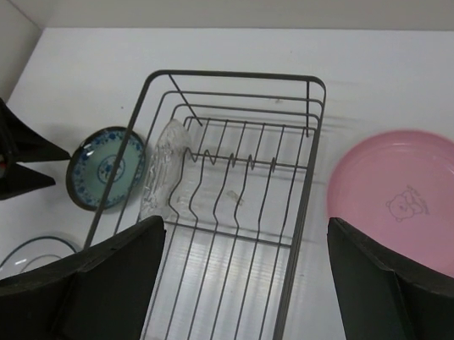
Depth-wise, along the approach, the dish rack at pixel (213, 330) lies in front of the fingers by 4.8 centimeters.
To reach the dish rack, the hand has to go left.
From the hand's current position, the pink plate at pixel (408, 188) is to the right.
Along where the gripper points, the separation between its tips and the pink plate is 19.1 centimeters.
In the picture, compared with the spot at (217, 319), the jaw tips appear higher.
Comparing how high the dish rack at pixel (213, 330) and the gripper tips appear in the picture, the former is lower.
